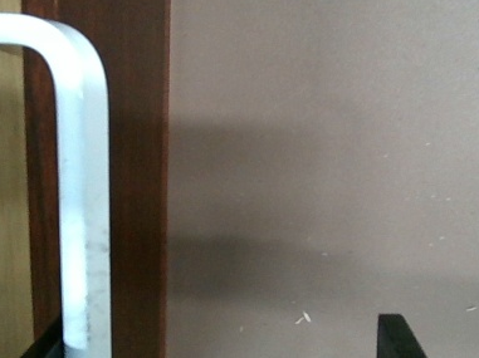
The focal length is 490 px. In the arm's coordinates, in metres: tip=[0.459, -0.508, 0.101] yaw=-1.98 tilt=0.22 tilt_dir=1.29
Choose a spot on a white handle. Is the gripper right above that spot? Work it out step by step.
White handle: at (74, 62)
Going straight down, the gripper lands at: (289, 243)
Gap right in the image ≈ -0.027 m
Gap up in the image ≈ 0.091 m
Image right, in the arm's axes = (cos(yaw), sin(yaw)) = (cos(-1.98), sin(-1.98)) = (-0.398, -0.917)
Image up, in the arm's axes = (-sin(yaw), cos(yaw)) = (0.917, -0.398)
Move = gap right × image right + gap up × image up = -0.027 × (-0.398, -0.917) + 0.091 × (0.917, -0.398) = (0.094, -0.011) m
Target = tip + move = (0.459, -0.508) + (0.094, -0.011) = (0.553, -0.519) m
Length of the move = √(0.094² + (-0.011)²) = 0.095 m
Lined up (within 0.02 m)? 0.095 ≥ 0.02, so no
